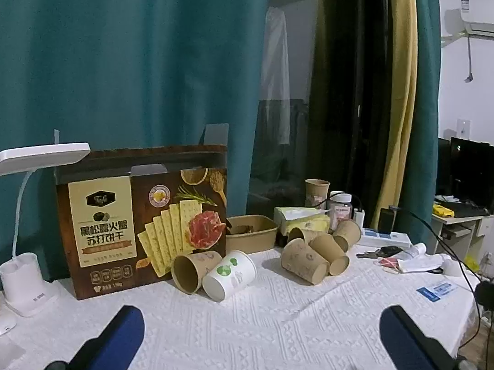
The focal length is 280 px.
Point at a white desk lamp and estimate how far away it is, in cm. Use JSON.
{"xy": [26, 290], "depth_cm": 36.7}
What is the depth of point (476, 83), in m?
1.49
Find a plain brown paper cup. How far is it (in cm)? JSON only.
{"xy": [326, 245], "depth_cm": 60.9}
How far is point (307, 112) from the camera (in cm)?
140.6
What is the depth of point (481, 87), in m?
1.45
